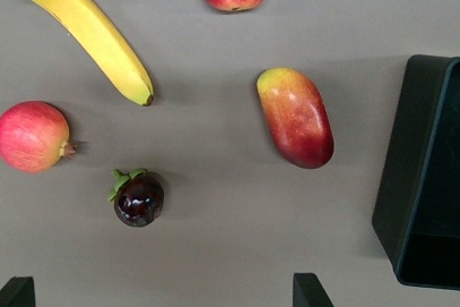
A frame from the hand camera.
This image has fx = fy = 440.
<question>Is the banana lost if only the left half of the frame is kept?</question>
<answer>No</answer>
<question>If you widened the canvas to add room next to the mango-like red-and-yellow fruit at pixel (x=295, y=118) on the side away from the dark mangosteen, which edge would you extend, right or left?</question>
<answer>Right</answer>
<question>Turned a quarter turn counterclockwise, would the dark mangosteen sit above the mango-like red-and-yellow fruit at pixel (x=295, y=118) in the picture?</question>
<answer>No</answer>
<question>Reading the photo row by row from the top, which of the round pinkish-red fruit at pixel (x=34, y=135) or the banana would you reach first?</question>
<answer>The banana</answer>
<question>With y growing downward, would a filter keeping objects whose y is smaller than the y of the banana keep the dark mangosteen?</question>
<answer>No</answer>
